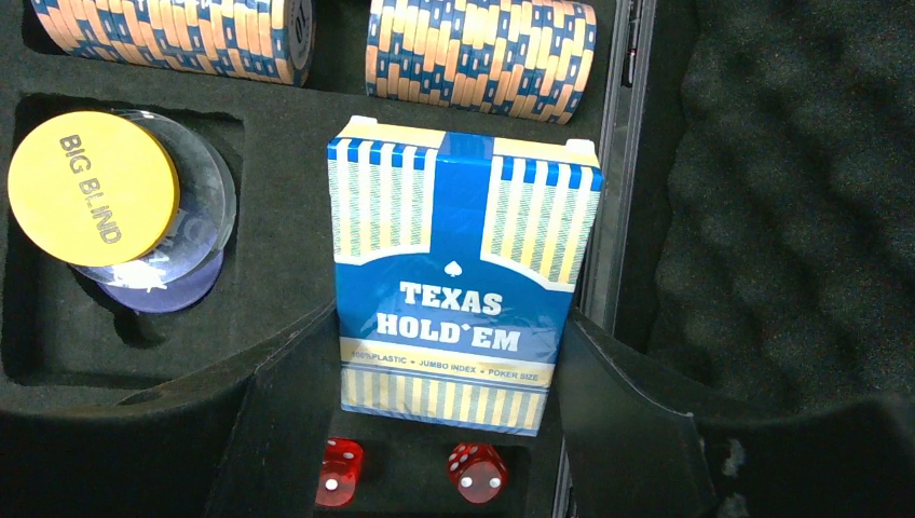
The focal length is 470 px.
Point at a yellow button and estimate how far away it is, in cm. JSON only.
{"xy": [93, 178], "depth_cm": 14.3}
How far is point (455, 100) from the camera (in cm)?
15.2
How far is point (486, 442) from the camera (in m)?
0.170
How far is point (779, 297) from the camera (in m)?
0.136
